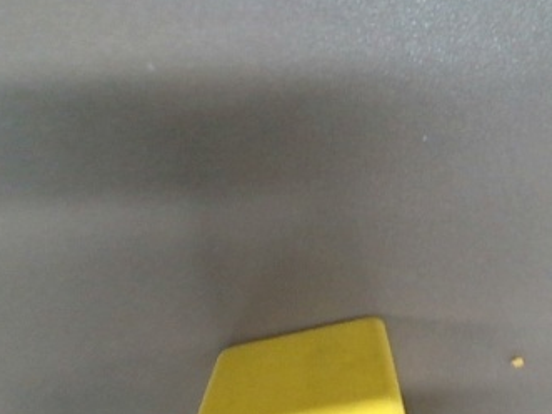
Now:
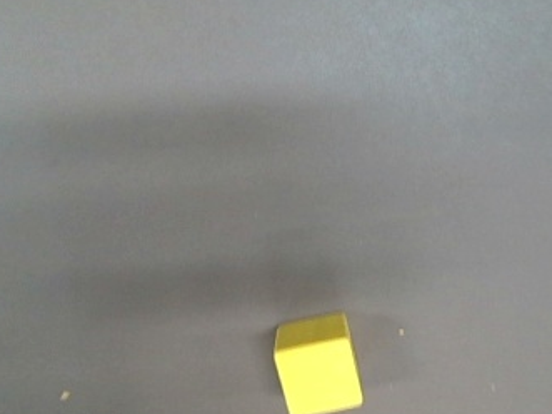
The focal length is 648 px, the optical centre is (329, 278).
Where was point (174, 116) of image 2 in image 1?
out of view
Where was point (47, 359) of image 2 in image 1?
out of view
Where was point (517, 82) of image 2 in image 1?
out of view
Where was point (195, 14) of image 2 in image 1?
out of view
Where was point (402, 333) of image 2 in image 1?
[503, 365]
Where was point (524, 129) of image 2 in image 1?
out of view
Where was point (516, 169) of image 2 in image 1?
out of view
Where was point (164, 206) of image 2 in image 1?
out of view
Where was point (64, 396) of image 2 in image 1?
out of view
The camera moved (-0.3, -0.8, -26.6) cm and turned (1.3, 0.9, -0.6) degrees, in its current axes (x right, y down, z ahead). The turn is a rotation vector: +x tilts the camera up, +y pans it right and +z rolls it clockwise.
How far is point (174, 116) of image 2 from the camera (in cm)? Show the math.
Same point in image 1: out of view, so can't triangulate
Estimated depth ≈ 41.3 cm
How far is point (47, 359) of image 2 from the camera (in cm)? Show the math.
Same point in image 1: out of view, so can't triangulate
Estimated depth ≈ 46.2 cm
